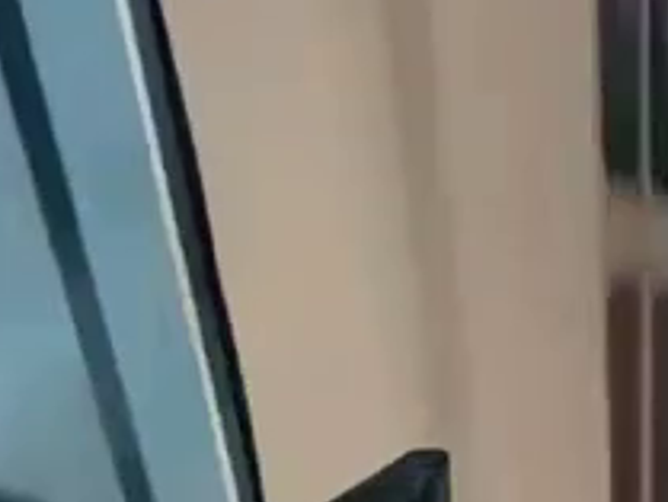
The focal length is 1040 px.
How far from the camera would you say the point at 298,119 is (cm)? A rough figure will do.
27
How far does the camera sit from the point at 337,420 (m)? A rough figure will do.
0.30
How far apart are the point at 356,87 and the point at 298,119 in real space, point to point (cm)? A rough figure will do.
2
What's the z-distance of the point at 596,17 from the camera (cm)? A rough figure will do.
20
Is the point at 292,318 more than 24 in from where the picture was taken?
No
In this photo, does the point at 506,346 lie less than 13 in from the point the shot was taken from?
Yes
